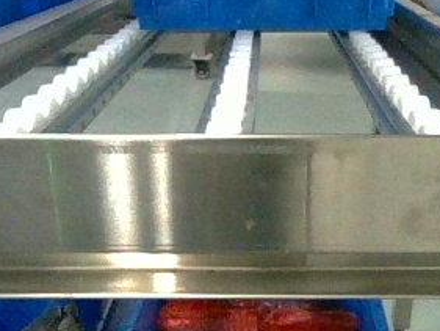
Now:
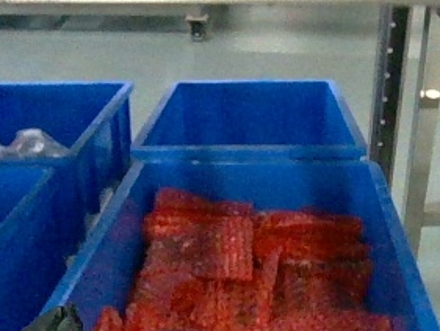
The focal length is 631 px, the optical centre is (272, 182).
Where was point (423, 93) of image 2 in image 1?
hidden
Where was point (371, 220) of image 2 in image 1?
[363, 317]
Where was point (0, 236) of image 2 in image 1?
out of view
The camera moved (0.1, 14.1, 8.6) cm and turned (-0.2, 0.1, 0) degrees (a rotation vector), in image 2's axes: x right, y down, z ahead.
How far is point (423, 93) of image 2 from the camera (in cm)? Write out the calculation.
Match in image 1: hidden, so can't triangulate
Estimated depth ≈ 111.4 cm
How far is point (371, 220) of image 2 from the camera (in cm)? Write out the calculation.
Match in image 1: (363, 317)
Lens distortion: small
With the camera's turn undone = (363, 317) rotated by (0.2, -0.1, 0) degrees = (362, 315)
Parallax in y = 315 - 220 = 95 px
Pixels from centre = 315 - 182 = 133 px
Depth = (focal length · move down - pixels from centre · move ahead) / parallax = (631 · 14.1 - 133 · 8.6) / 95 = (8897.1 - 1143.8) / 95 = 7753.3 / 95 = 81.6 cm
